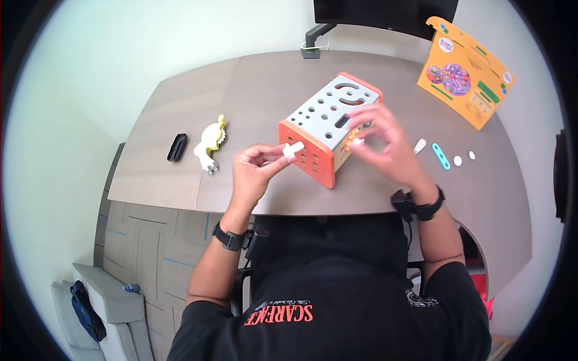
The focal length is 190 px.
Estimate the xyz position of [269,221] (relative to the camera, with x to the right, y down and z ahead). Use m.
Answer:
(-0.048, 0.127, 0.511)

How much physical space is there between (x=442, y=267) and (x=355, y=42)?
1032 millimetres

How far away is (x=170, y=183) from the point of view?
1.786ft

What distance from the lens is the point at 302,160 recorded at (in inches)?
17.56

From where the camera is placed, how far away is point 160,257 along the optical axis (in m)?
1.130

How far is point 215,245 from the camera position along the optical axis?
317 millimetres

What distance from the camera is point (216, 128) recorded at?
55.1cm

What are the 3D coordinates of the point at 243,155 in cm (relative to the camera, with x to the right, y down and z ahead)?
(-7.5, -3.6, 31.9)

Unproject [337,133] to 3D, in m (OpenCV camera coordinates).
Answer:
(0.103, -0.086, 0.354)

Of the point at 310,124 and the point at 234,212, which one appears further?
the point at 310,124

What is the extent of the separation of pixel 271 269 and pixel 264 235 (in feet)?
0.488

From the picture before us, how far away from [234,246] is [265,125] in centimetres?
40.5

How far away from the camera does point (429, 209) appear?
9.49 inches

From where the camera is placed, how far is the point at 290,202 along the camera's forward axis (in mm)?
471

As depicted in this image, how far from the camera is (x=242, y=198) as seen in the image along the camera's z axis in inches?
12.32

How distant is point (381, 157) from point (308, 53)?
0.734 metres

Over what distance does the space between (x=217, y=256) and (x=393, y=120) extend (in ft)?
1.251

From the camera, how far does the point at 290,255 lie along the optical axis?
44.1cm

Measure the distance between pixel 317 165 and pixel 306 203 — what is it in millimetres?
109
